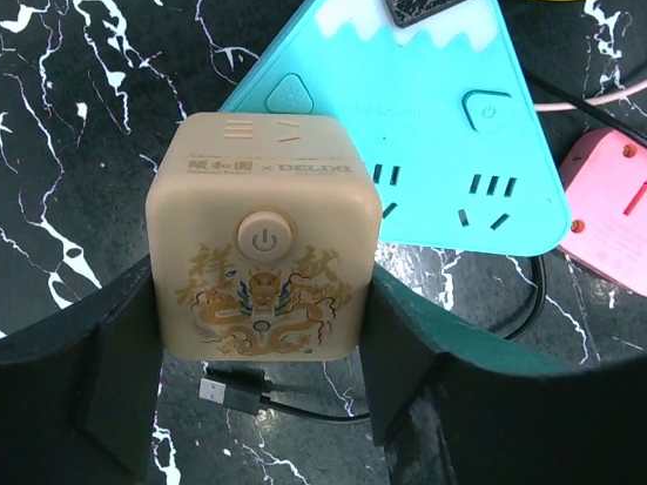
Question: Give me the depth of the teal power strip. Answer in centimeters. Reply in plain English.
Answer: I'd say 15.3cm.

Question: Do we move right or left to line up with the teal power strip? Reply in plain English.
Answer: Right, as far as I can tell.

